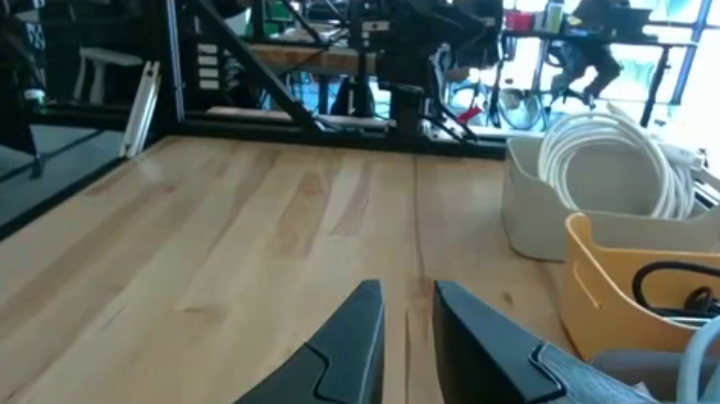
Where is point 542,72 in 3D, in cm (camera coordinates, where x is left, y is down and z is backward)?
(-146.6, -103.8, -397.4)

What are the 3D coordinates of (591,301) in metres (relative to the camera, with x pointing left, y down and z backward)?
(-0.149, 0.064, -0.312)

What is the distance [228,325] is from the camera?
354 millimetres

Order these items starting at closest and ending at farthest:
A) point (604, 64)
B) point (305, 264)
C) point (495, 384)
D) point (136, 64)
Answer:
point (495, 384), point (305, 264), point (136, 64), point (604, 64)

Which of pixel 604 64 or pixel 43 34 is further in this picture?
pixel 604 64

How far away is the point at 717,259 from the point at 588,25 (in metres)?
3.852

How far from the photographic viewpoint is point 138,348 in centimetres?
32.8

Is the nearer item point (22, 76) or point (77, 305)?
point (77, 305)

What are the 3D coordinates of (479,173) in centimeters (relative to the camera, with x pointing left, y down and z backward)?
(-16.1, -3.9, -66.4)

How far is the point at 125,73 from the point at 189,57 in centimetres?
10.7

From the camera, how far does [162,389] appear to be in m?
0.296

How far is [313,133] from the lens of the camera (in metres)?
0.742

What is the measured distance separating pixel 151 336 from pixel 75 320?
5.9 centimetres

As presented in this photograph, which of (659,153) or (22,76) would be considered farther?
(22,76)

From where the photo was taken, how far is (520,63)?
405.2 centimetres

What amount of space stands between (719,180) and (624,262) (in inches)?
7.24

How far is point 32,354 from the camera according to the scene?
31.8 centimetres

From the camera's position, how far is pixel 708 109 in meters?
4.043

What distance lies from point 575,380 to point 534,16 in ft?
14.042

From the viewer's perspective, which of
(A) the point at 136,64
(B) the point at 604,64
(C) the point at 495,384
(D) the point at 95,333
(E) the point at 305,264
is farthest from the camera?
(B) the point at 604,64

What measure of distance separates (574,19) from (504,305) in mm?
3915

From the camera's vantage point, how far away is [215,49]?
30.02 inches

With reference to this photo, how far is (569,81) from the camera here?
3.812 metres
